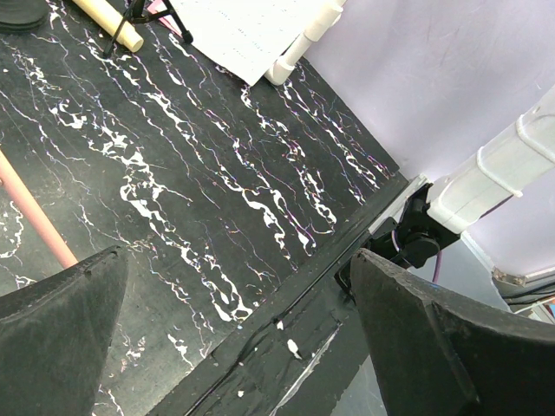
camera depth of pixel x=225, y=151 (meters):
0.56
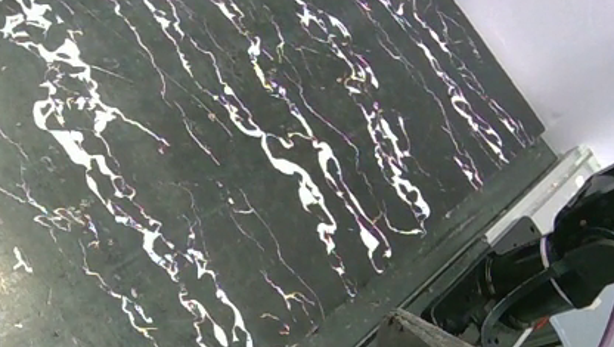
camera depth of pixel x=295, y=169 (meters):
0.49
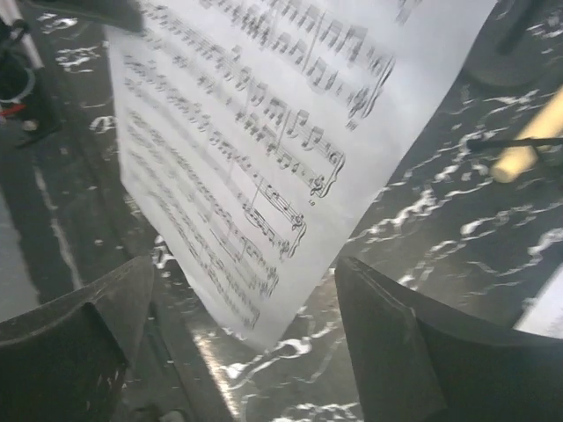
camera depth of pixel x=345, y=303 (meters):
0.14
